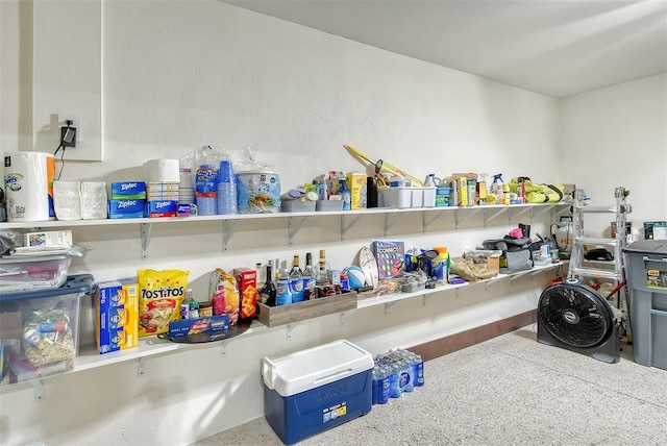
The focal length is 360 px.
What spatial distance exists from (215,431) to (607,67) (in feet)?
13.5

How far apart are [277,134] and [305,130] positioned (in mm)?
203

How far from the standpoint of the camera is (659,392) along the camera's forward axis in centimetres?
237

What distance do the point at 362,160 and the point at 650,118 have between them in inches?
117

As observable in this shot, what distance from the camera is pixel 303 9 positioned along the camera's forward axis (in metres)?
2.11

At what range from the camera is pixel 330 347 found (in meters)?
2.32

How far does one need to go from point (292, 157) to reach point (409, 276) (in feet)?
3.71

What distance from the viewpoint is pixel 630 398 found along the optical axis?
2.31 metres

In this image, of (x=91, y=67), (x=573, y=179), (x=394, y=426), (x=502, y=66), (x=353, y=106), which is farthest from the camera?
(x=573, y=179)

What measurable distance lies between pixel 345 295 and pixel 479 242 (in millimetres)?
1768

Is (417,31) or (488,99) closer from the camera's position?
(417,31)

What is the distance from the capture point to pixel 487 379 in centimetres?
259

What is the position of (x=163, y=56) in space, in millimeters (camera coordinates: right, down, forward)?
(-875, -854, 1860)

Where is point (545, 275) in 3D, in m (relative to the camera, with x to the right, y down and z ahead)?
(2.26, 0.56, 3.86)

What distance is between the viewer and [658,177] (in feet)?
11.2

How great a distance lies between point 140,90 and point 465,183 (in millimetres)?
2224

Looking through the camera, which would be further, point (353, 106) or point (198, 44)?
point (353, 106)

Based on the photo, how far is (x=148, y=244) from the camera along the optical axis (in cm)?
182

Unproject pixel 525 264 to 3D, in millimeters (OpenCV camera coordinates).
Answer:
(1695, 363, 3193)

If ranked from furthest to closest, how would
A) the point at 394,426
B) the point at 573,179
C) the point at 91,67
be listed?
the point at 573,179
the point at 394,426
the point at 91,67

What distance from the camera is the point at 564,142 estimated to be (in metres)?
4.05

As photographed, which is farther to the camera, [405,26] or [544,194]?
[544,194]

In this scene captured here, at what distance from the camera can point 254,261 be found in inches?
83.8
